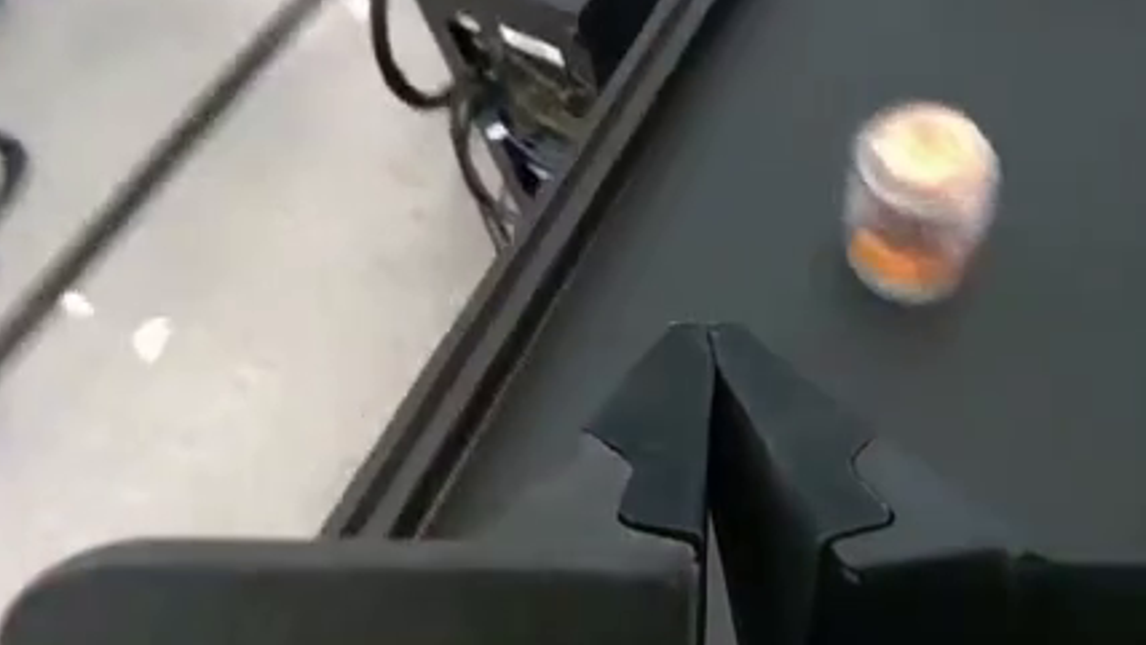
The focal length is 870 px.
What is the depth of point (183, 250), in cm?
140.8
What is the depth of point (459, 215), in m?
1.358
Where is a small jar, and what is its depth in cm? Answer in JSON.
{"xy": [922, 177], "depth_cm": 24.6}
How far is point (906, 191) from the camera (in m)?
0.250
